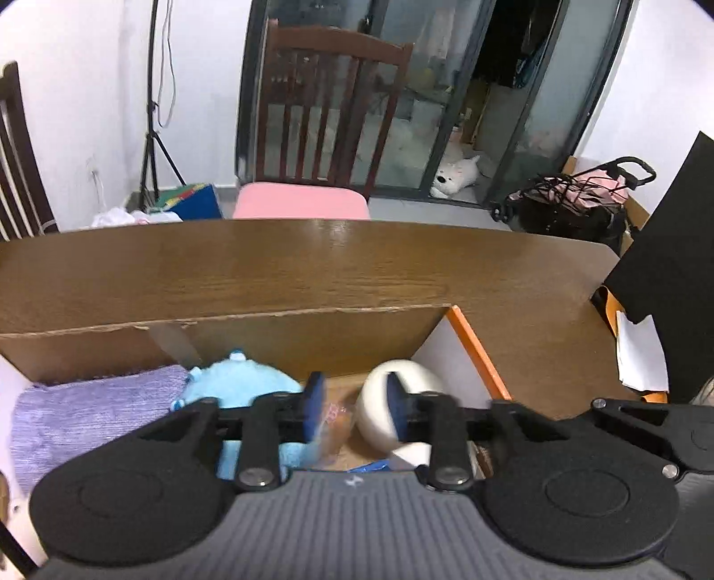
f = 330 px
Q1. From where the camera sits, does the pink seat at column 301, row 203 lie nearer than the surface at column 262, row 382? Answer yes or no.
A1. no

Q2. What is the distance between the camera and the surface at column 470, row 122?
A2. about 2417 mm

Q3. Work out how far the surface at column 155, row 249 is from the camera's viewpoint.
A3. about 291 mm

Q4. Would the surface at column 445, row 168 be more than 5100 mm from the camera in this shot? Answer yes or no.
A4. no

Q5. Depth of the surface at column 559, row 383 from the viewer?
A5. about 278 mm

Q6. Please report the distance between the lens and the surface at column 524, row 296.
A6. about 361 mm

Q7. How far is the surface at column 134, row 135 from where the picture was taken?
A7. about 1187 mm

